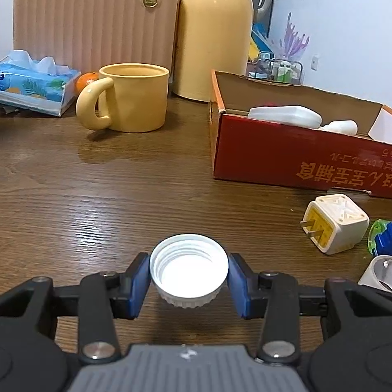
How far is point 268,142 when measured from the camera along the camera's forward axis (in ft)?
0.931

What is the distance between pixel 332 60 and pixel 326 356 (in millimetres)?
1864

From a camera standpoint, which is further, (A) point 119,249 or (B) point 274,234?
(B) point 274,234

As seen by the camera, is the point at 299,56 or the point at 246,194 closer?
the point at 246,194

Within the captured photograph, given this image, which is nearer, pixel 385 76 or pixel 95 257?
pixel 95 257

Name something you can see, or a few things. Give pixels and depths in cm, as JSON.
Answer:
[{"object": "white threaded cap", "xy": [188, 274], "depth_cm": 15.0}, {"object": "yellow thermos", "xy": [215, 21], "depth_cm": 46.3}, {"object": "yellow mug", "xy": [125, 98], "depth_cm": 36.0}, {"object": "peach case", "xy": [93, 13], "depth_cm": 43.0}, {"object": "tissue pack", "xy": [31, 86], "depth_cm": 37.9}]

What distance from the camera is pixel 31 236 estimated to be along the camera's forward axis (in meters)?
0.211

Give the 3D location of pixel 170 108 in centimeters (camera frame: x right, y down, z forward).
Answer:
(-4.2, -14.5, 49.3)

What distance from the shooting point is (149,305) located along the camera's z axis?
0.179 metres

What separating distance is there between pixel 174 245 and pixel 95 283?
63mm

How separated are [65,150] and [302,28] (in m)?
2.190

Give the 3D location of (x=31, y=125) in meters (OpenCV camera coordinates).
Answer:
(-0.234, -0.100, 0.385)

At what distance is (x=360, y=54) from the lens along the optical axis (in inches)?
49.88

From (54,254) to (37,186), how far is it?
96mm

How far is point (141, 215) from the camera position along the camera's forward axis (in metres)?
0.251

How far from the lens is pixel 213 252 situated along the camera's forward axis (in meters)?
0.156

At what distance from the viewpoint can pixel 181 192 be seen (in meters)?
0.287

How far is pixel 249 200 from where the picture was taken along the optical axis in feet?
0.941
